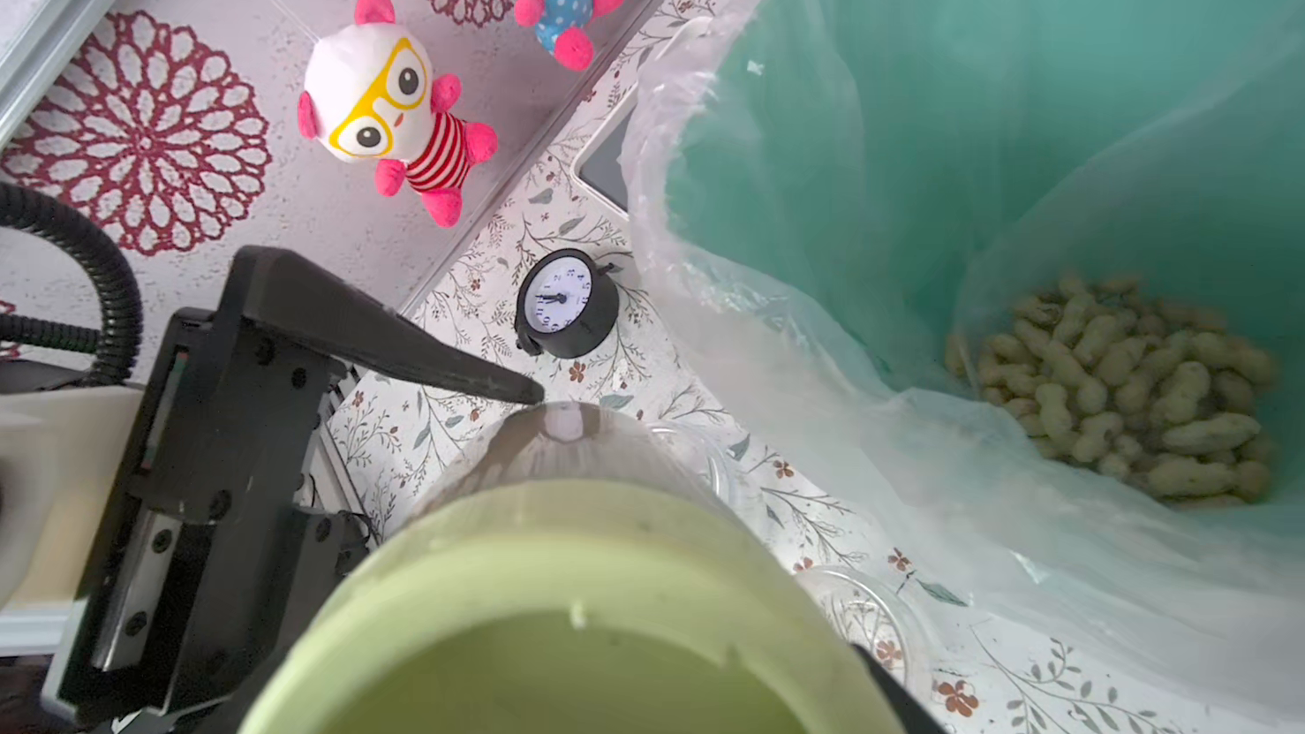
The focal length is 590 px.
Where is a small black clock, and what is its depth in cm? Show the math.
Location: (569, 295)
Opposite edges: (518, 298), (618, 308)
Size in the image = sqrt((618 - 518)^2 + (308 - 298)^2) = 100 px
True size: about 9.4 cm
Depth = focal length * true size / size in the image = 590 * 9.4 / 100 = 55.5 cm
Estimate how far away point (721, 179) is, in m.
0.22
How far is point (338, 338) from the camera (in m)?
0.16
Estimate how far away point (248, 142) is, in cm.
59.3
